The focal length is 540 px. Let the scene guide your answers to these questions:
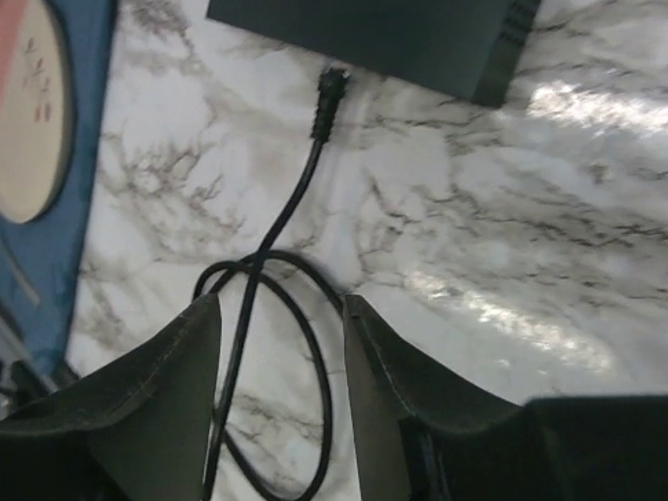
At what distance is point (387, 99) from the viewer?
236 mm

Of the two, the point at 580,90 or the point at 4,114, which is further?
the point at 4,114

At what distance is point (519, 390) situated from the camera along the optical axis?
0.210 meters

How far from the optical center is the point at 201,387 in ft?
0.372

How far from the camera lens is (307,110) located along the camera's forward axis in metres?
0.266

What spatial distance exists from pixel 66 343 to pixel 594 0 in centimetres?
45.7

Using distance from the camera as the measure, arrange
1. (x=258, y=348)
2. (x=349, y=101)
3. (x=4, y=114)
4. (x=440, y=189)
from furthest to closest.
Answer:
(x=4, y=114) > (x=258, y=348) > (x=349, y=101) > (x=440, y=189)

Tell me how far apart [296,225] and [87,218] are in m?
0.229

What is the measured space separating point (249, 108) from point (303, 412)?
16.5 centimetres

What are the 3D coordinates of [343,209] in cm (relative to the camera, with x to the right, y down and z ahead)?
(0.4, -1.9, 25.7)

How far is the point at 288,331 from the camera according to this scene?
0.940 ft

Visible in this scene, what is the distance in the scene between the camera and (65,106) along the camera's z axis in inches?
15.78

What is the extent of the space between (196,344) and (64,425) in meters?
0.046

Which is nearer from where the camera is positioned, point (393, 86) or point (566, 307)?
point (566, 307)

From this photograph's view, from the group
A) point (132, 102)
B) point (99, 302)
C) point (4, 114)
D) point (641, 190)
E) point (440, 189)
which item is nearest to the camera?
point (641, 190)

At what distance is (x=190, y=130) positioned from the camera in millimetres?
327

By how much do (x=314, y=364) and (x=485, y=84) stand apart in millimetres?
153

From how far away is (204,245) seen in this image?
1.071 ft

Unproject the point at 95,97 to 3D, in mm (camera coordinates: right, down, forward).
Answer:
(-177, -114, 387)

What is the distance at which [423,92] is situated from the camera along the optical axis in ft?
0.739

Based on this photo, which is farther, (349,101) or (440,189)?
(349,101)

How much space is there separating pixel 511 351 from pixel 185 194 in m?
0.216

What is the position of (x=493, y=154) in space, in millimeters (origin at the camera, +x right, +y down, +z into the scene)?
(61, -37, 209)
